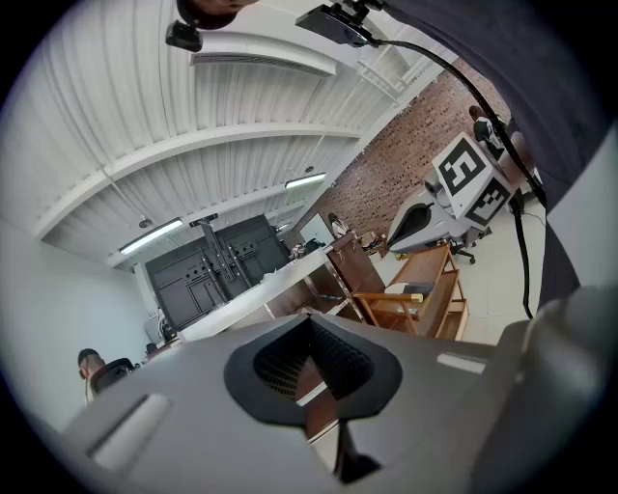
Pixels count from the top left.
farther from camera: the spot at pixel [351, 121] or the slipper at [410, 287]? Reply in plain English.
The spot at pixel [351, 121] is more distant.
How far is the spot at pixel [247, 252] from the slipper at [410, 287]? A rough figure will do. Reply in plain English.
About 1.2 m.
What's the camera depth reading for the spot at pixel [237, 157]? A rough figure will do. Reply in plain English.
I'd say 2.0 m.
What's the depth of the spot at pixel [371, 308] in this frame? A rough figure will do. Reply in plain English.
I'd say 0.7 m.
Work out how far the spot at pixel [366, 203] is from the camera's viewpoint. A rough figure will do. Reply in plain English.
Depth: 3.6 m.
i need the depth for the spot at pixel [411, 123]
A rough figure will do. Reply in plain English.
I'd say 2.0 m.
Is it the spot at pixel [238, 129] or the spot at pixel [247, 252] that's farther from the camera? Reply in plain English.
The spot at pixel [238, 129] is further.
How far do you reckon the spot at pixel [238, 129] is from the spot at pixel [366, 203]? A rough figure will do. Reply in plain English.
I'd say 3.3 m.
